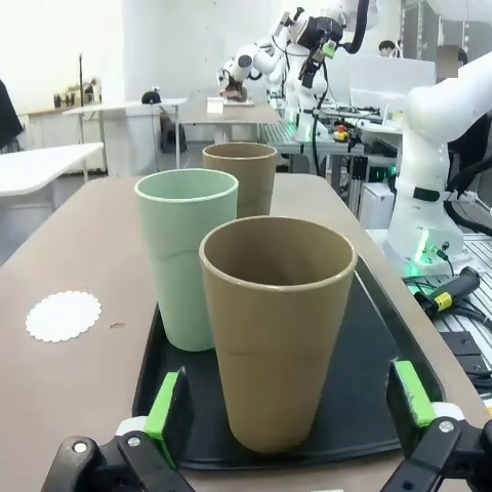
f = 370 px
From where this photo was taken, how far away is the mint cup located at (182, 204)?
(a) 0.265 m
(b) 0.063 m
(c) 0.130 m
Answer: (a)
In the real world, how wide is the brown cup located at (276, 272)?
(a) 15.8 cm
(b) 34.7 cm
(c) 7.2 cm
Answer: (c)
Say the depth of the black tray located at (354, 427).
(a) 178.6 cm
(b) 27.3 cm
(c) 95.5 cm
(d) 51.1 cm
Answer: (b)
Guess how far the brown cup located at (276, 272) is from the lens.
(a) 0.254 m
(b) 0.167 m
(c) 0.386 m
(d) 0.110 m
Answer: (a)
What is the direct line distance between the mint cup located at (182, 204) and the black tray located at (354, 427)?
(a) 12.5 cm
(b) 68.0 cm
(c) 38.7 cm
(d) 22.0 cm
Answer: (d)
